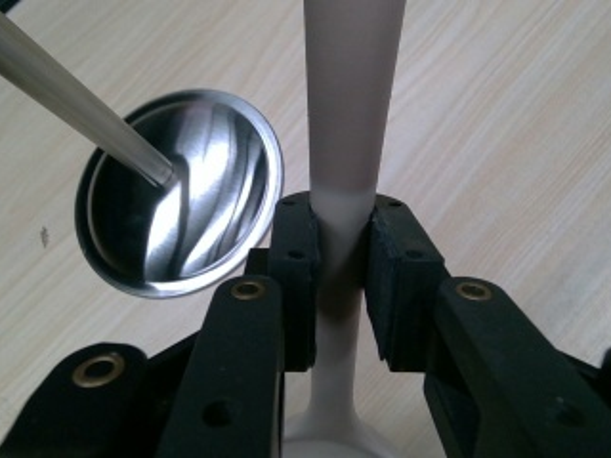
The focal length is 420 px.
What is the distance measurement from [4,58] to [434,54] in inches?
9.05

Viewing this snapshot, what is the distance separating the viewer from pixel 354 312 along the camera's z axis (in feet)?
0.366

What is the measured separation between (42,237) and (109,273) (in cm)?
6.6

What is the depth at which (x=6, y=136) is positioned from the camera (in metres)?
0.323

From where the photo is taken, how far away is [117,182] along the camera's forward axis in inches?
10.95

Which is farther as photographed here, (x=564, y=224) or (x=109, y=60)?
(x=109, y=60)

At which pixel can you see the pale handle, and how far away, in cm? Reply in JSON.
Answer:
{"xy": [350, 115], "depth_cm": 7.7}

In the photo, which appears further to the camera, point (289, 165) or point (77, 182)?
point (77, 182)

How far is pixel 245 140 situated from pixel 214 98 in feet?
0.140

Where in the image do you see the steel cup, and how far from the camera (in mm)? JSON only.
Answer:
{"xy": [178, 195], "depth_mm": 265}

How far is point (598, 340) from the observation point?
0.648 ft

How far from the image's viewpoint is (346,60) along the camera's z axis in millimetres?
70

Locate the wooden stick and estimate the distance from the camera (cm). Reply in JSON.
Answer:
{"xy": [50, 81], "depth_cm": 17.2}

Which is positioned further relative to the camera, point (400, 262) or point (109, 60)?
point (109, 60)

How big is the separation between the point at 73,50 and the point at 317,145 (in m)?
0.343

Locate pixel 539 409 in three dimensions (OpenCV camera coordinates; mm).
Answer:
(29, 22, 50)

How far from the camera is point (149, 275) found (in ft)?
0.841

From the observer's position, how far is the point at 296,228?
0.300 feet

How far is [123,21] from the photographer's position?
33.6cm

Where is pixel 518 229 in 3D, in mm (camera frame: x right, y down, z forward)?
(115, 1, 222)
